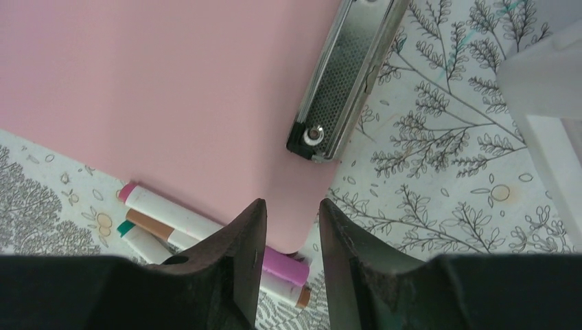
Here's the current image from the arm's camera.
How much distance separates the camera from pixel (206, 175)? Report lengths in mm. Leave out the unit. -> 177
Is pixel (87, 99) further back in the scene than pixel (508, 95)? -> yep
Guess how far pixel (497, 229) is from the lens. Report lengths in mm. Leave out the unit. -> 160
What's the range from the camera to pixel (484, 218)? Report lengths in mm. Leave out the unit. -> 160
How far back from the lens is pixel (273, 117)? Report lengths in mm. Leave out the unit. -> 163
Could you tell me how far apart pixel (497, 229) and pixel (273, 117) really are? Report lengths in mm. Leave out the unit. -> 137
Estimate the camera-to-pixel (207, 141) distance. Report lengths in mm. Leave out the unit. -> 171
